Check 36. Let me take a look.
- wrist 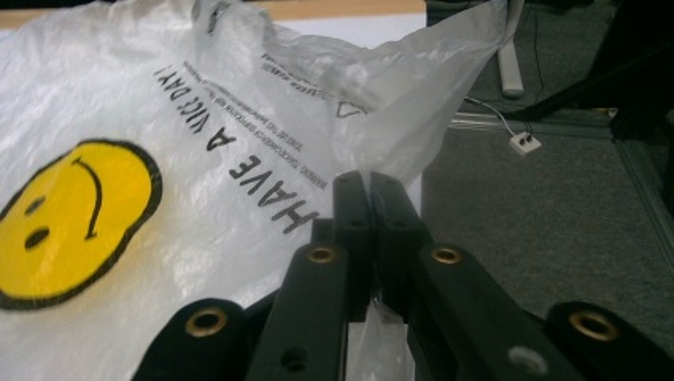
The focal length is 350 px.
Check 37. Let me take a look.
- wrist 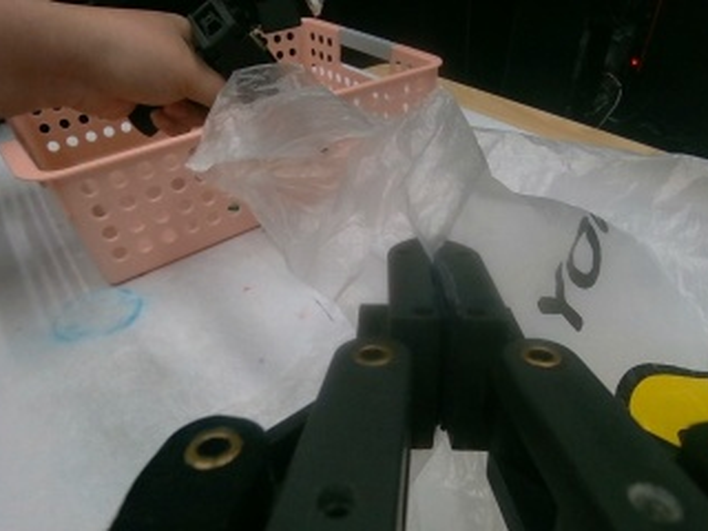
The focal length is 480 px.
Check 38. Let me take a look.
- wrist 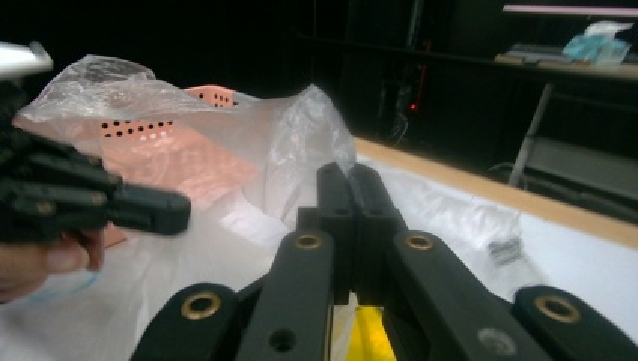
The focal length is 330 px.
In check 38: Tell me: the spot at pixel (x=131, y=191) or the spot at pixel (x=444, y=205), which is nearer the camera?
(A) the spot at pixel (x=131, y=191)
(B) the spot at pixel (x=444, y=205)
A
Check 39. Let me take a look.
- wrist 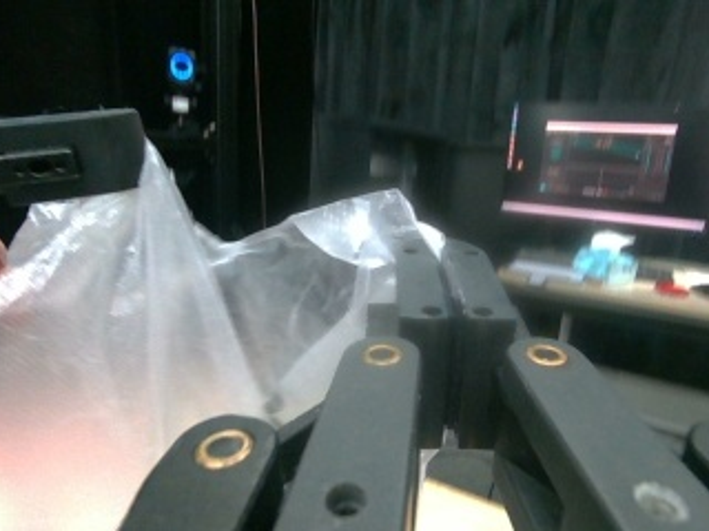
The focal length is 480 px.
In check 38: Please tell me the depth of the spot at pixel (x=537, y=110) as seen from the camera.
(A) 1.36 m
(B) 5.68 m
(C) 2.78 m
A
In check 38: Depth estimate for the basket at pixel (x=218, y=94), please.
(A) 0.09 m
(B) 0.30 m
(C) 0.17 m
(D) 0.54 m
D
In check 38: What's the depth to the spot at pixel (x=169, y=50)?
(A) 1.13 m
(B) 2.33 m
A
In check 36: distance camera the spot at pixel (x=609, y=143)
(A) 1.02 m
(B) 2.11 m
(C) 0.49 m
A
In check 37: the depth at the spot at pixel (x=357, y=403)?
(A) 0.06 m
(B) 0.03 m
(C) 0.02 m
A
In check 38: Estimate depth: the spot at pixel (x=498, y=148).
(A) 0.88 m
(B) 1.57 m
B
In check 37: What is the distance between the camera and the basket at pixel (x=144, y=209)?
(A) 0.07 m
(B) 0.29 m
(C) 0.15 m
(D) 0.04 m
B
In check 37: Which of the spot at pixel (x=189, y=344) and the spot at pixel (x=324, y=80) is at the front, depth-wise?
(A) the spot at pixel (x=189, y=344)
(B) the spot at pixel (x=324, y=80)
A
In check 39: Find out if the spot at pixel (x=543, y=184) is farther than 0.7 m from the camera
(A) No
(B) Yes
B
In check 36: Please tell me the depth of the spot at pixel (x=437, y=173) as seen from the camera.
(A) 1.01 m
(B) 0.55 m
A
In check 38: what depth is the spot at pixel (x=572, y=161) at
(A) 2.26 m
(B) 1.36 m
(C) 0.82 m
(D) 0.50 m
B
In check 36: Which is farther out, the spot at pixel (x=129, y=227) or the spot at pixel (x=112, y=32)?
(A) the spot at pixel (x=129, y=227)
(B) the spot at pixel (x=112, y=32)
B
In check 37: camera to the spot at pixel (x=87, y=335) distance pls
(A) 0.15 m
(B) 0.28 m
B
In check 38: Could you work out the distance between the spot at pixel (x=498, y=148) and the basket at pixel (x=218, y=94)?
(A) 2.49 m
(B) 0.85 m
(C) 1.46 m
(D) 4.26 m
C
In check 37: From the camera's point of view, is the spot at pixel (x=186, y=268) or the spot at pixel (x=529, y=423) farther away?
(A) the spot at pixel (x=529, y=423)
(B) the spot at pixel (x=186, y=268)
B
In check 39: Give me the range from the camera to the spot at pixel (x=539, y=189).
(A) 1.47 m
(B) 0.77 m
A
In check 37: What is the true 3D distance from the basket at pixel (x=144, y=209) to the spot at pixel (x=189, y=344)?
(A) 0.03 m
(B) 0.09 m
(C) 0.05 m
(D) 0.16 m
B
